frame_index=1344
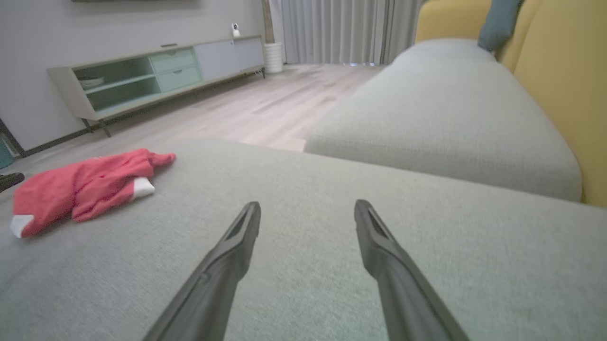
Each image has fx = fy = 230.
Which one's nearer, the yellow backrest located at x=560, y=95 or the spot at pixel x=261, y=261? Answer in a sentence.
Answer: The yellow backrest located at x=560, y=95 and the spot at pixel x=261, y=261 differ in depth, and the closer of them is the spot at pixel x=261, y=261.
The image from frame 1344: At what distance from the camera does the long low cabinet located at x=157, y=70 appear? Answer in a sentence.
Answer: The long low cabinet located at x=157, y=70 sits 187.3cm from the camera.
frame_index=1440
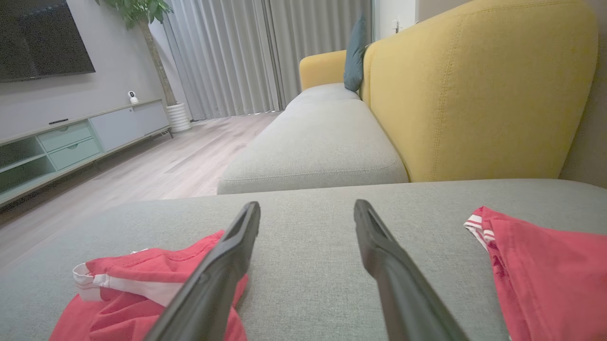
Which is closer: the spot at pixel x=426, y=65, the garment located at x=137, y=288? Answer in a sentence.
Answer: Of the spot at pixel x=426, y=65 and the garment located at x=137, y=288, nearest the camera position is the garment located at x=137, y=288.
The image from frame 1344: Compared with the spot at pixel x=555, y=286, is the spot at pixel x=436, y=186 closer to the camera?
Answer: nope
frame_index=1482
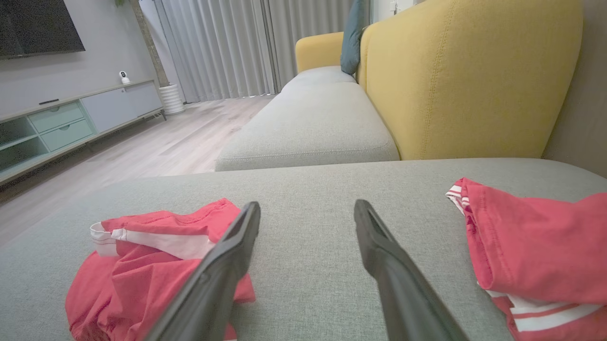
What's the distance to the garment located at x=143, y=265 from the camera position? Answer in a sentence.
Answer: The distance between the lens and the garment located at x=143, y=265 is 21.8cm.
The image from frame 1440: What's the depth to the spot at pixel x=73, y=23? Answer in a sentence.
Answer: Seen from the camera, the spot at pixel x=73, y=23 lies at a depth of 207.1cm.
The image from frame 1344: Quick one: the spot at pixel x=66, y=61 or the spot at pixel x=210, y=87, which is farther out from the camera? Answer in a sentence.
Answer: Of the spot at pixel x=210, y=87 and the spot at pixel x=66, y=61, the more remote from the camera is the spot at pixel x=210, y=87.
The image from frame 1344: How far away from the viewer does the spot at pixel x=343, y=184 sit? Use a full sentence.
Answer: The distance from the camera to the spot at pixel x=343, y=184 comes out to 31.5cm.
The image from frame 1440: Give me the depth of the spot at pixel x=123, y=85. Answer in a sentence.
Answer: The spot at pixel x=123, y=85 lies at roughly 268.9cm from the camera.
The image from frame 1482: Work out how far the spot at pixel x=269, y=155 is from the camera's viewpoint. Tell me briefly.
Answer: The spot at pixel x=269, y=155 sits 68.3cm from the camera.
